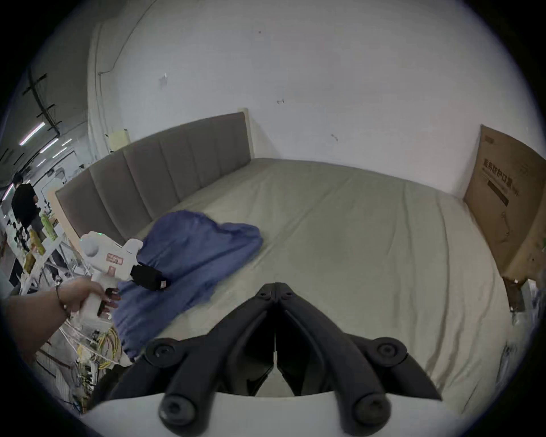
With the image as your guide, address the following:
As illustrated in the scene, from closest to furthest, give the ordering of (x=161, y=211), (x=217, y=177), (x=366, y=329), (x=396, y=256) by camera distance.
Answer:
(x=366, y=329)
(x=396, y=256)
(x=161, y=211)
(x=217, y=177)

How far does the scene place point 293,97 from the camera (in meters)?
0.778

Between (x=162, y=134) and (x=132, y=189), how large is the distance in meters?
0.270

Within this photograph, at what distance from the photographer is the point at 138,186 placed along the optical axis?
50.3 centimetres

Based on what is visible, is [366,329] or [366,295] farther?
[366,295]

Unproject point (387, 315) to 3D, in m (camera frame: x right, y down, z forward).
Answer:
(0.227, 0.193, 0.230)

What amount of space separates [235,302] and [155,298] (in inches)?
8.26

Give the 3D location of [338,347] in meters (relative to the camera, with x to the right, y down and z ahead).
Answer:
(0.025, 0.049, 0.045)

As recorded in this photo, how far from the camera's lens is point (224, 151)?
88.0 centimetres

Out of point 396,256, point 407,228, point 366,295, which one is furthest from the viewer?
point 407,228

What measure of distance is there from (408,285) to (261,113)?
1.156 metres

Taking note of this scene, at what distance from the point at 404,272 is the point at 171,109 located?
216.4 cm

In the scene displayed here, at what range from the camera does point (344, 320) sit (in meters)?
0.247

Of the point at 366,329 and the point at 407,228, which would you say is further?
the point at 407,228

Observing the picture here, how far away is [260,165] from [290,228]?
641 millimetres

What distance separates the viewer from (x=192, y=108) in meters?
1.144

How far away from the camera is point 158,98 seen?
48.32 inches

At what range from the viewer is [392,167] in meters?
0.726

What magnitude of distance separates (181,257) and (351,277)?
0.442m

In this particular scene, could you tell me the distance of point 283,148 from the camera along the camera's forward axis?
102.3 centimetres

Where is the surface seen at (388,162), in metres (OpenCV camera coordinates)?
(0.652, -0.320, 0.724)

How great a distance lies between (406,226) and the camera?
0.417 m

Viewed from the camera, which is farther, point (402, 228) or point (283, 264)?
point (402, 228)
